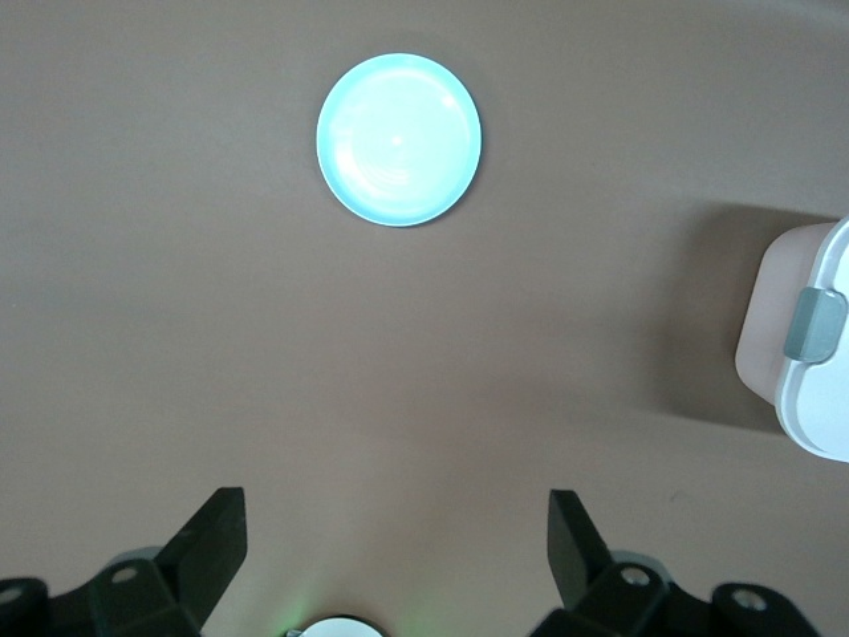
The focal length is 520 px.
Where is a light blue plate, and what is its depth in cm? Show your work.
Position in the image: (399, 122)
Edge pixels: (399, 53), (399, 226)
Apparent size = 226 − 53 = 173 px
Physical size ≈ 18.7 cm
Depth = focal length × physical size ÷ apparent size = 520 × 18.7 ÷ 173 = 56.2 cm
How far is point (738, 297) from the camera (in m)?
0.594
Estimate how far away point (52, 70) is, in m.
0.600
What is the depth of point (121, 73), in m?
0.596
